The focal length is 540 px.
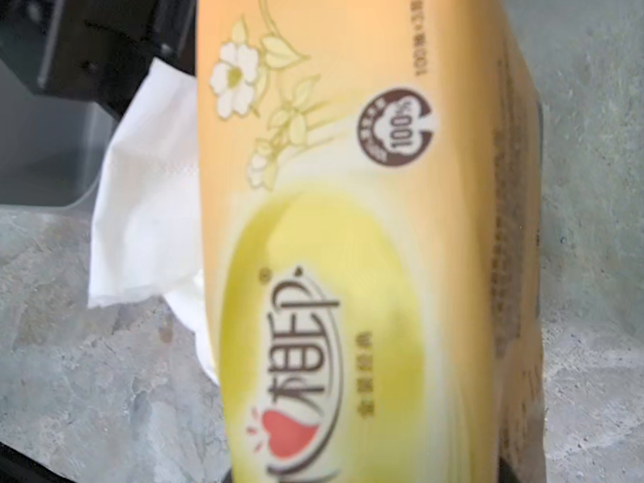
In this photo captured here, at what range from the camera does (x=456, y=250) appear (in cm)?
6.7

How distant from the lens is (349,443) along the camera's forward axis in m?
0.071

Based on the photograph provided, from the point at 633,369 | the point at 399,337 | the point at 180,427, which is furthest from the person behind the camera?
the point at 180,427

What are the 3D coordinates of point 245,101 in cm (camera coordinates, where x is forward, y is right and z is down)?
(7.5, -1.0, -1.8)

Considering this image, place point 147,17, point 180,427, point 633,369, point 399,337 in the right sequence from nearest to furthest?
point 399,337, point 147,17, point 633,369, point 180,427

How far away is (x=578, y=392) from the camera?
0.246 meters

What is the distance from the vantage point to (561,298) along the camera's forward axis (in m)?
0.251

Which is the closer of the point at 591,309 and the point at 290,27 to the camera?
the point at 290,27

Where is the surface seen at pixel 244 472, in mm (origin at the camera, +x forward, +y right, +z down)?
(76, -10, 28)

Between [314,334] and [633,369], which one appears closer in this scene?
[314,334]

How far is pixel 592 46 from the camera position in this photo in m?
0.252

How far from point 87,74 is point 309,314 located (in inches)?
3.86

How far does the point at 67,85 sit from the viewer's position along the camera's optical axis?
134 mm

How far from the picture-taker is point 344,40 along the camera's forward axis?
71 mm

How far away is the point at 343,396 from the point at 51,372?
36.8 cm

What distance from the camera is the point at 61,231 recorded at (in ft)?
1.301

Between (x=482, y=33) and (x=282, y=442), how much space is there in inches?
2.24

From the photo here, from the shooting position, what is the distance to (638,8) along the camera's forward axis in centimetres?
24.4

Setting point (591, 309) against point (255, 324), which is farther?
point (591, 309)

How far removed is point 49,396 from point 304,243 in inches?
14.58

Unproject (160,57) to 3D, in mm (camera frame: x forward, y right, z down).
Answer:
(142, -42, -46)

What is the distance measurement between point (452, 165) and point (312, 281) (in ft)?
0.074

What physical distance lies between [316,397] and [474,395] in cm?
2.0
